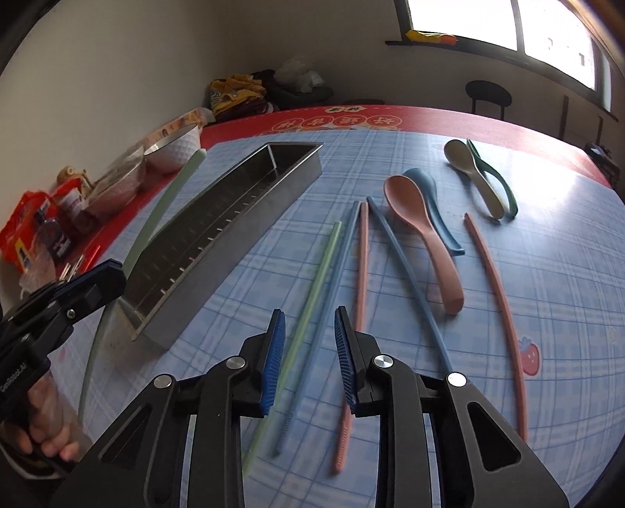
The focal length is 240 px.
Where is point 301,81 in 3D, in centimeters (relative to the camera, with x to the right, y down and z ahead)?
(-3.3, -82.7, 90.2)

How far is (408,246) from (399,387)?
14.9 centimetres

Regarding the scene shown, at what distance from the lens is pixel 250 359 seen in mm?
83

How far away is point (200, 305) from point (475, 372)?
0.216 m

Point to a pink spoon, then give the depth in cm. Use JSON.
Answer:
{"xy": [422, 235], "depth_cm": 17.3}

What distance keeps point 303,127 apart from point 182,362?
1.552ft

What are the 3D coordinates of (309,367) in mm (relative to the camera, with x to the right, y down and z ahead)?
(1, 68, 144)

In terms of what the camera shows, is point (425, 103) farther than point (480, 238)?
Yes

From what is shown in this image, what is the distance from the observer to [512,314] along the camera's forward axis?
0.420 feet

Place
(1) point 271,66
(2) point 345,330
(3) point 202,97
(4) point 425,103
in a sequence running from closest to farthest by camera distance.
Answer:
1. (2) point 345,330
2. (3) point 202,97
3. (4) point 425,103
4. (1) point 271,66

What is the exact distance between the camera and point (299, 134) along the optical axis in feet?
1.392

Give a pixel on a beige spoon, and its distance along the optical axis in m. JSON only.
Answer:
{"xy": [469, 168], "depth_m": 0.228}

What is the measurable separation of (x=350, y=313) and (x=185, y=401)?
0.408ft

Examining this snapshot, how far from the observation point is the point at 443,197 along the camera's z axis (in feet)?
0.740

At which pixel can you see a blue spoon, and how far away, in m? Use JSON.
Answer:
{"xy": [434, 203], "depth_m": 0.207}

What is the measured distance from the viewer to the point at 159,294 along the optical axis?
0.216m

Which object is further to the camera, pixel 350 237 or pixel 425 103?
pixel 425 103

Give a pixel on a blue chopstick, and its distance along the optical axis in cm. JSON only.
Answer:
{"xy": [336, 274], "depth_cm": 18.9}

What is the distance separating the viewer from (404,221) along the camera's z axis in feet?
0.646

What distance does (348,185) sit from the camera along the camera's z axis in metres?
0.270

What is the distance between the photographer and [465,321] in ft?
0.452
